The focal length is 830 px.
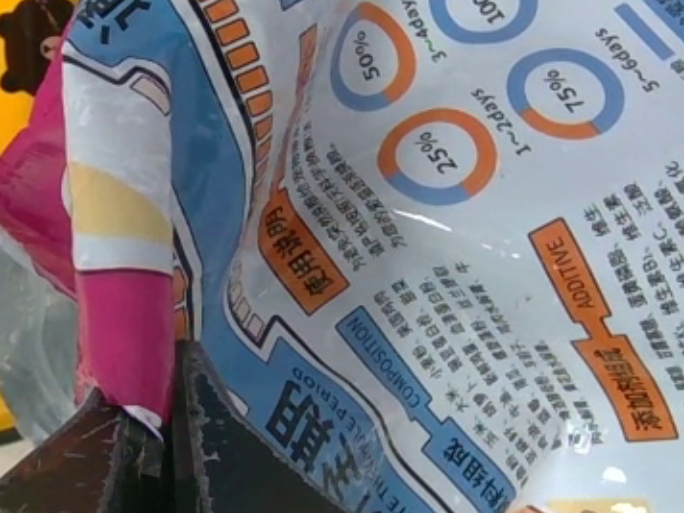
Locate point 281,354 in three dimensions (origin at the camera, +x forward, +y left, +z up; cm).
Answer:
(18.9, 1.4, -2.2)

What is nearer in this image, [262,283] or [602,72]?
[262,283]

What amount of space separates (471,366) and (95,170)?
0.419ft

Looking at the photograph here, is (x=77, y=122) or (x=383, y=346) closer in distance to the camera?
(x=77, y=122)

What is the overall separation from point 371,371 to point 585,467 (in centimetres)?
6.1

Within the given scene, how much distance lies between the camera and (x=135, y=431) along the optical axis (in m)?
0.10

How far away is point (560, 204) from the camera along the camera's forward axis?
23.4cm

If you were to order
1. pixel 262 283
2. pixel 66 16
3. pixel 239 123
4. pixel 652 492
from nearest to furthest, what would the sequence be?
pixel 239 123 < pixel 262 283 < pixel 652 492 < pixel 66 16

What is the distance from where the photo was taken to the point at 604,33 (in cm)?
23.8

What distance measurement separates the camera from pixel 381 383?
0.678 feet

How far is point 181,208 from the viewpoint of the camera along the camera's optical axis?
13.9cm

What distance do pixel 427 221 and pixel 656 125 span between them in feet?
0.22

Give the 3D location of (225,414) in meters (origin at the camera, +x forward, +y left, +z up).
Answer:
(0.105, 0.015, -0.020)

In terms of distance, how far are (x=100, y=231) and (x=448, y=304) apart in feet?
0.40

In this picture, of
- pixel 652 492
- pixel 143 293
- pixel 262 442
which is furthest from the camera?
pixel 652 492

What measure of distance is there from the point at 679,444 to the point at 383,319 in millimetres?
79

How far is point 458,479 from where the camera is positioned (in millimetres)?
209

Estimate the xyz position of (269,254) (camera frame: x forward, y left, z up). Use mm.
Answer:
(195, 17, 0)

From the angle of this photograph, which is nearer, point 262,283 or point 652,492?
point 262,283

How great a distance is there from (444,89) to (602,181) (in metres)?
0.05

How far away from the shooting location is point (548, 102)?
9.25 inches

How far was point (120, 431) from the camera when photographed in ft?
0.32

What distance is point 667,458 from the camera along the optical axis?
223mm
